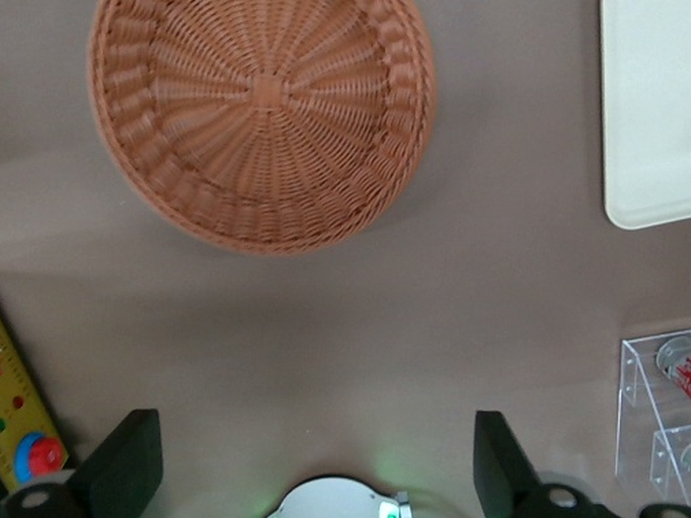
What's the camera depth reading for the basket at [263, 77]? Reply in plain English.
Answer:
The depth is 48.2 centimetres.
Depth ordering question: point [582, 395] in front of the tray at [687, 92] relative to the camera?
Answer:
No.
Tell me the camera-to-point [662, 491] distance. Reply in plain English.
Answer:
I'd say 71.3 centimetres.
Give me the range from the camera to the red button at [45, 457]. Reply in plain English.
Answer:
61.0 centimetres.
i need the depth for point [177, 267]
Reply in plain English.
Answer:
Looks like 58.1 centimetres.
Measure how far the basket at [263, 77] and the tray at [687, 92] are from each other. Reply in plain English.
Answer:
41.1 centimetres or so.
